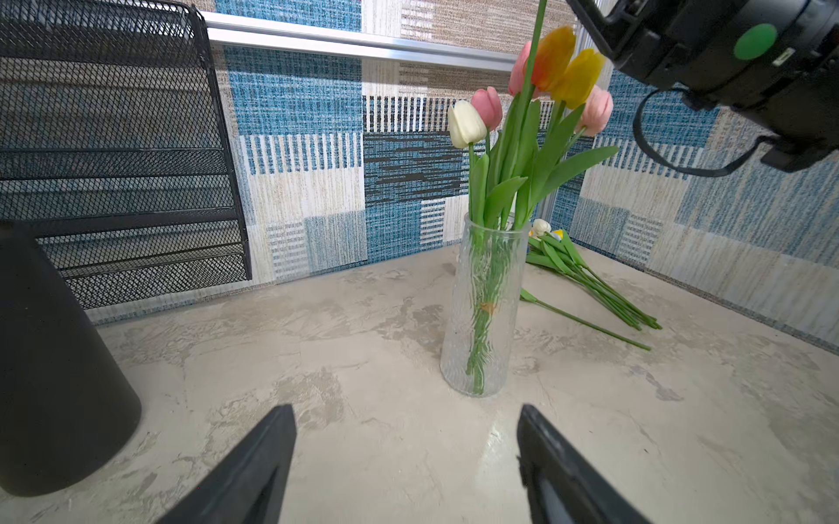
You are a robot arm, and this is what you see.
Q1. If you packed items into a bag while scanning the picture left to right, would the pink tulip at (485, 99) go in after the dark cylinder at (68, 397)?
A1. yes

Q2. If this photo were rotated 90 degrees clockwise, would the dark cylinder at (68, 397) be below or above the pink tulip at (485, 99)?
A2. above

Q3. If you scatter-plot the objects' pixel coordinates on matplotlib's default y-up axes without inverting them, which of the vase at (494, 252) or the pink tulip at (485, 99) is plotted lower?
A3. the pink tulip

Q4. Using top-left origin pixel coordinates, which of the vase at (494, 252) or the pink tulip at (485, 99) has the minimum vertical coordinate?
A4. the pink tulip

